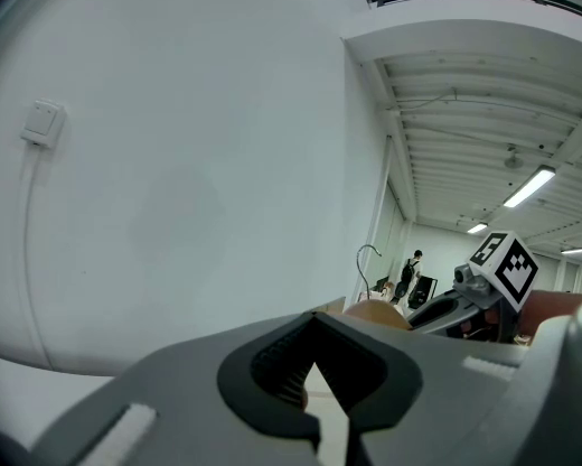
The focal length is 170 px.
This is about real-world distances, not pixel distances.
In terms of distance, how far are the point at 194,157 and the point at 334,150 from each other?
0.699 m

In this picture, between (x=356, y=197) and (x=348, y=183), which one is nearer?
(x=348, y=183)

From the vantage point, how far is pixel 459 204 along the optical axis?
2.633 meters

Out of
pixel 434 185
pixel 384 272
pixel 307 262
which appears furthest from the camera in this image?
pixel 384 272

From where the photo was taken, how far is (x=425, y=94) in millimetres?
964

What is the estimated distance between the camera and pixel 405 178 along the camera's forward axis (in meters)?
2.260

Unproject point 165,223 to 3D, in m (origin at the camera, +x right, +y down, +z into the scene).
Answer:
(-0.327, -0.024, 0.395)

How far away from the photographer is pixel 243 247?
581 millimetres

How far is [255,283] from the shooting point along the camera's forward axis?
646 mm

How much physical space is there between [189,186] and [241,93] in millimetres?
332

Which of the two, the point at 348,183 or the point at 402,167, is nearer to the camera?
the point at 348,183

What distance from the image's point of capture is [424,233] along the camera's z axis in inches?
172.36

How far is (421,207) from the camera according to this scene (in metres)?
3.730

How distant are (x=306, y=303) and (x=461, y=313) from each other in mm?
889

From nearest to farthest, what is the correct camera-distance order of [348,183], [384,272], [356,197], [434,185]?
[348,183] → [356,197] → [434,185] → [384,272]

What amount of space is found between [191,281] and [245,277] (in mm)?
192

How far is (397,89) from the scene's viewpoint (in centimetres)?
106.2

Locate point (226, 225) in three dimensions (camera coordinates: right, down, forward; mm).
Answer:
(-202, -22, 522)

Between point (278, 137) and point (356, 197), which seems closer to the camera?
point (278, 137)

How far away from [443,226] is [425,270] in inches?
58.84

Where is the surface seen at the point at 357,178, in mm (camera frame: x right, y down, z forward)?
(475, -398, 1124)

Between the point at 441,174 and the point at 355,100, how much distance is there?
7.507 ft

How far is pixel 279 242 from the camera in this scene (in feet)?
2.292
